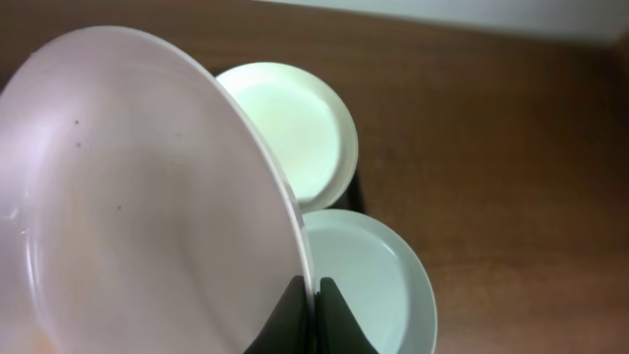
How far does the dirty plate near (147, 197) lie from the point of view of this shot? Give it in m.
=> Somewhere near 0.118 m.
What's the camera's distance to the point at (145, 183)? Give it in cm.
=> 11.6 cm or so.
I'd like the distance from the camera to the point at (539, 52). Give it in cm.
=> The camera is 56.5 cm from the point at (539, 52).
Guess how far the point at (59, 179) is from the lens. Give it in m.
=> I'd estimate 0.122 m.
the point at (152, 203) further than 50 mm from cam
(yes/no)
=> Yes.
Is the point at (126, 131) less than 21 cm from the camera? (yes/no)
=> Yes.
